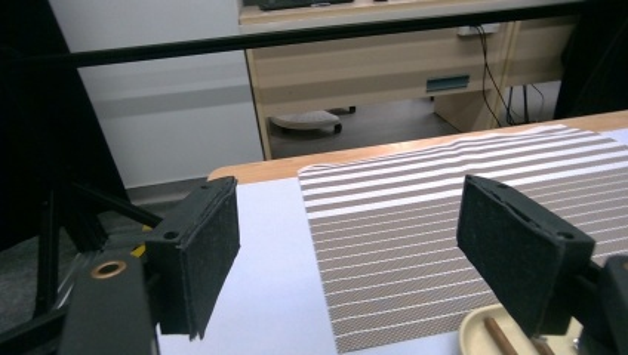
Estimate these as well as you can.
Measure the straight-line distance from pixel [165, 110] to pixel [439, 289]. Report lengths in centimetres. approx 134.8 cm
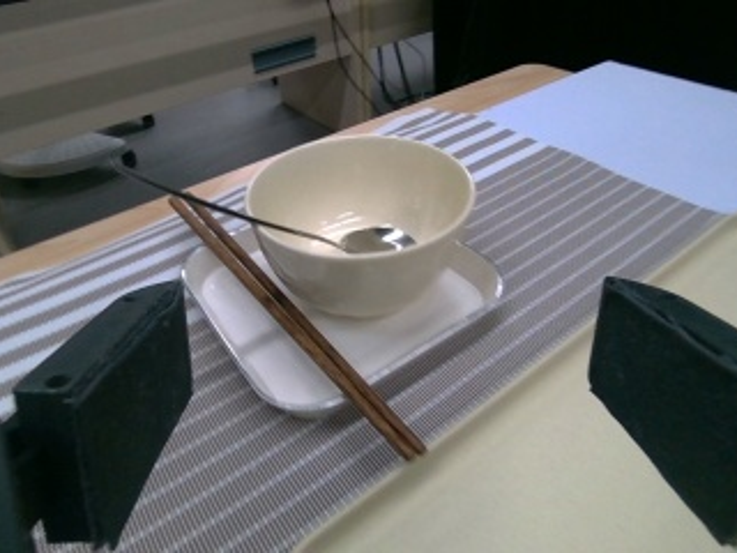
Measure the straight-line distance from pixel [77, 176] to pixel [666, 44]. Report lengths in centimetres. approx 176.0 cm
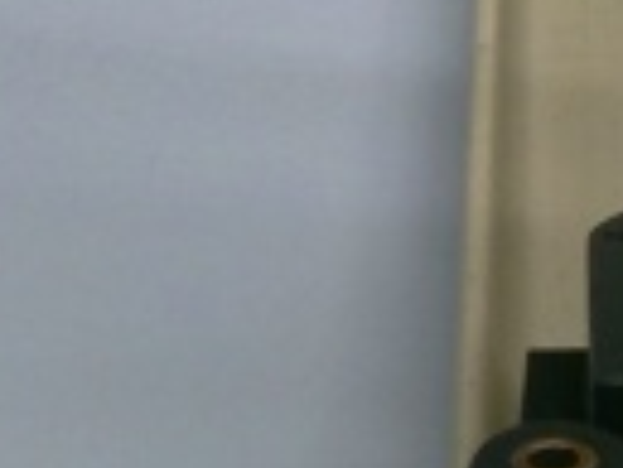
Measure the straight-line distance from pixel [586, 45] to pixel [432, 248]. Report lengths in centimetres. approx 4.3 cm
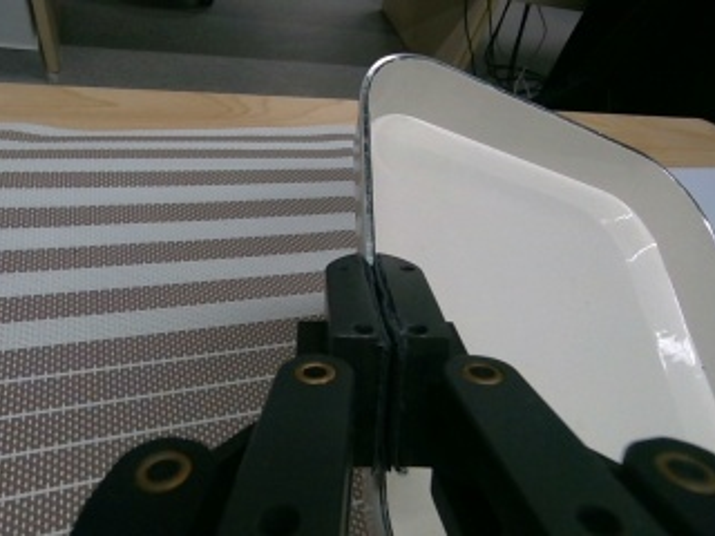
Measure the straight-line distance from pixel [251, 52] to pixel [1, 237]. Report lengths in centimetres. approx 141.5 cm
